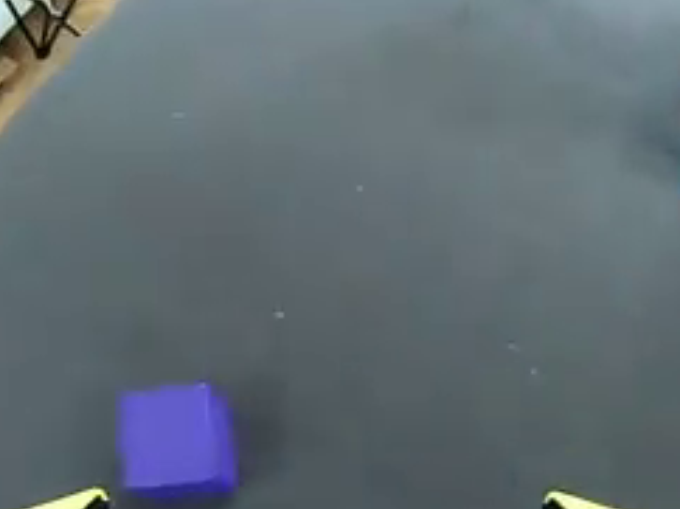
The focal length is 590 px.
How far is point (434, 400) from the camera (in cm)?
20.2
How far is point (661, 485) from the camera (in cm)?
18.0
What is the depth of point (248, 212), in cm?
23.9
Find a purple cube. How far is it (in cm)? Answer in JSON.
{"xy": [175, 440], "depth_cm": 17.5}
